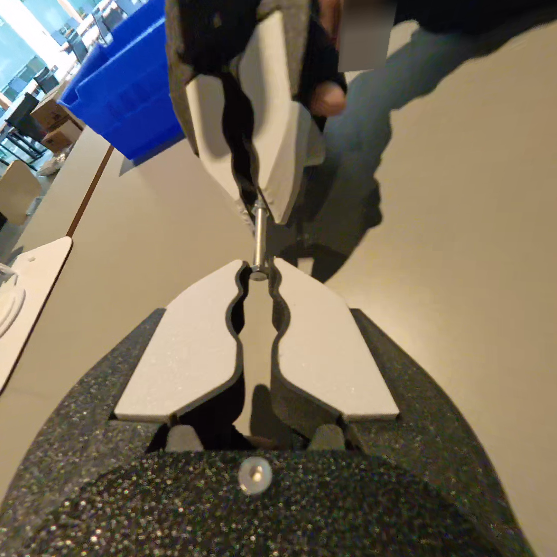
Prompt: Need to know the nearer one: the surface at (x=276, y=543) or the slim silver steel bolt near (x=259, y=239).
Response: Going with the surface at (x=276, y=543).

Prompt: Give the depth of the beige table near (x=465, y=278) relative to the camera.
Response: Somewhere near 15 centimeters.

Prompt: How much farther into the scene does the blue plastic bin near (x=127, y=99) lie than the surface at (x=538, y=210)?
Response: 18 centimeters farther.

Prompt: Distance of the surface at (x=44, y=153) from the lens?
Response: 420 centimeters, roughly.

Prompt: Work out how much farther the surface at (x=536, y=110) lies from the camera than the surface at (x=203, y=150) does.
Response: Estimated 3 centimeters.

